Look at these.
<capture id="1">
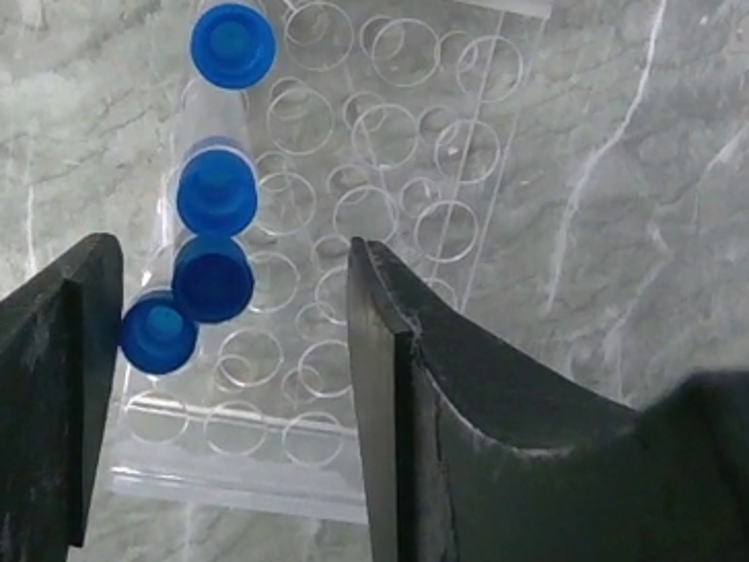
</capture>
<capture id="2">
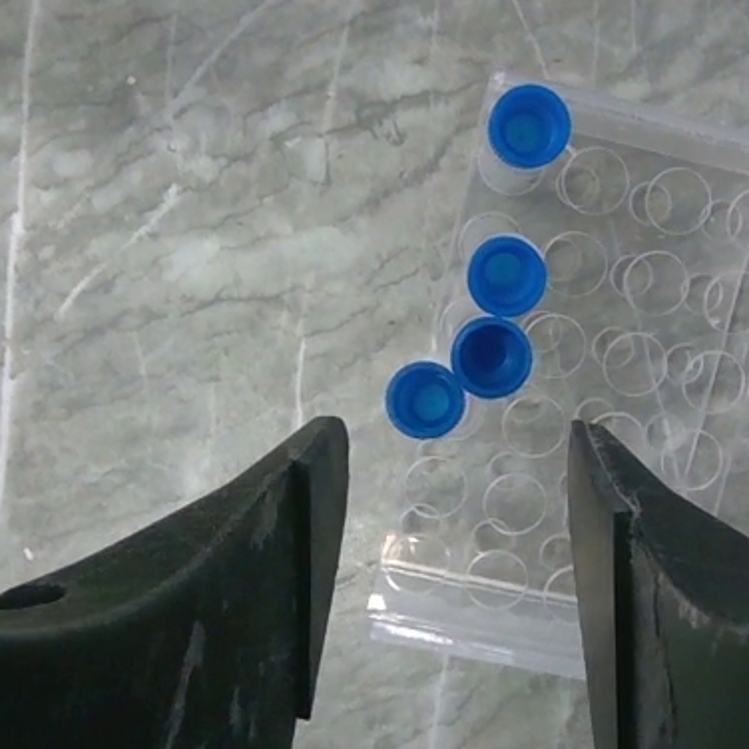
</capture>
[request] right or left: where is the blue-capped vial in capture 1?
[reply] left
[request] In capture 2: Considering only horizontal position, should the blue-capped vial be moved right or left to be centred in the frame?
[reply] left
